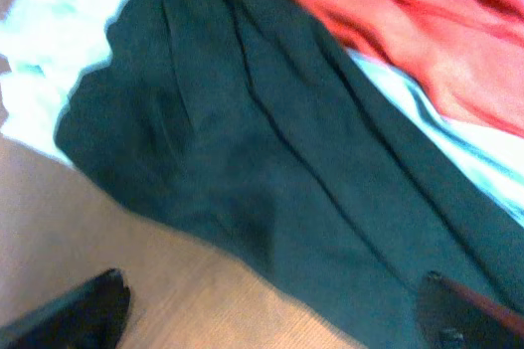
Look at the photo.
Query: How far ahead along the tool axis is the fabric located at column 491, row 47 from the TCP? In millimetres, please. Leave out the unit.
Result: 119
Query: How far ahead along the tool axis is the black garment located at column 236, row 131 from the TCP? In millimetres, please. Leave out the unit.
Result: 136
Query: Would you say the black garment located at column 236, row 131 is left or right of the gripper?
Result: left
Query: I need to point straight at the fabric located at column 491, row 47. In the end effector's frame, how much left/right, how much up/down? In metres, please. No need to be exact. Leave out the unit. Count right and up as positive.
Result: [0.12, 0.06]
